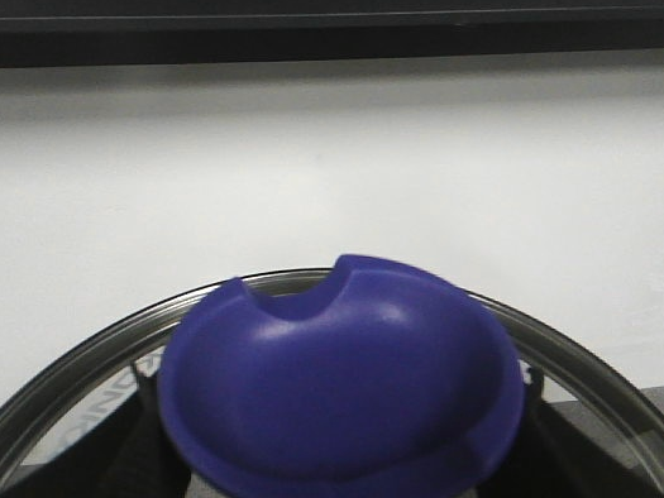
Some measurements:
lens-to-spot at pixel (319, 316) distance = 0.114 metres
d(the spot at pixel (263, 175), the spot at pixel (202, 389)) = 0.301 metres
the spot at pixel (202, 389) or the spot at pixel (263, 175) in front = the spot at pixel (202, 389)
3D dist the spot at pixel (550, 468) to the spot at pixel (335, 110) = 0.311 metres
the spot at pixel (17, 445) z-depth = 0.208 metres
